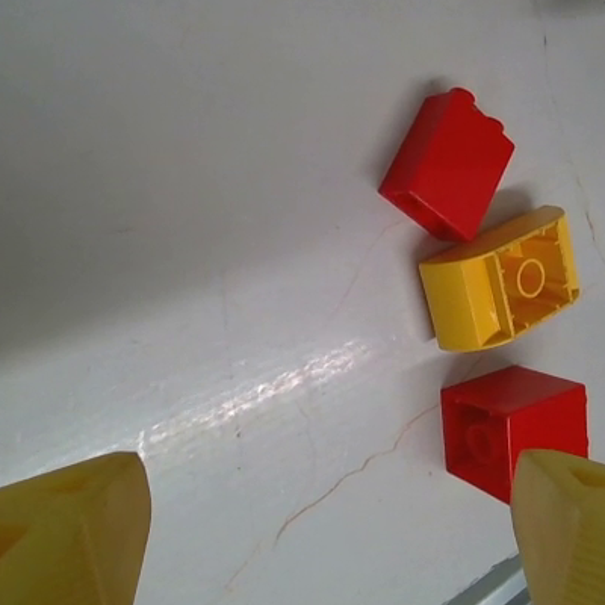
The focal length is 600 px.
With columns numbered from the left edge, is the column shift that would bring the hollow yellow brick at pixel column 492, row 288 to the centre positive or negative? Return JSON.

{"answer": "negative"}

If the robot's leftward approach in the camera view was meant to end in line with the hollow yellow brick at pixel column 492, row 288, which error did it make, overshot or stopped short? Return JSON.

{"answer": "overshot"}

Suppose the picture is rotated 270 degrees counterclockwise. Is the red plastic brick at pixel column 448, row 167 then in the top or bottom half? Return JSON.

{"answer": "bottom"}

